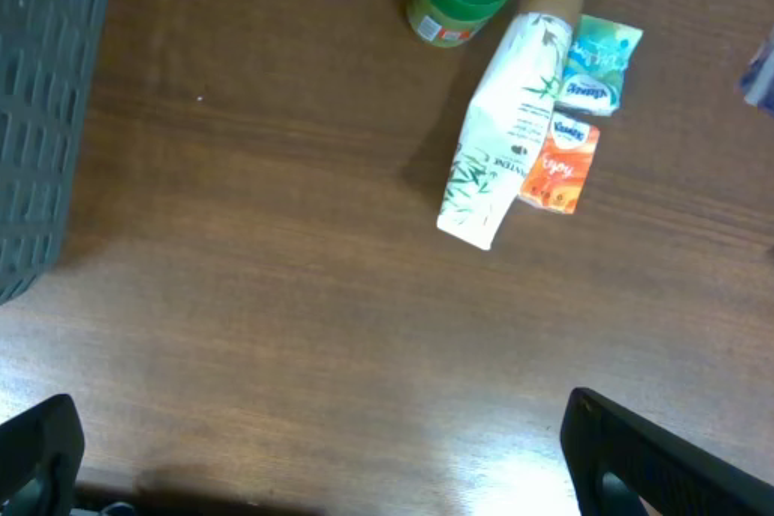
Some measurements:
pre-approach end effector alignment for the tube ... Right 14.5 centimeters and up 0.8 centimeters.
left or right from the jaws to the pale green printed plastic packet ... Right.
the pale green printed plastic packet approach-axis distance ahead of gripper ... 35.3 centimeters.
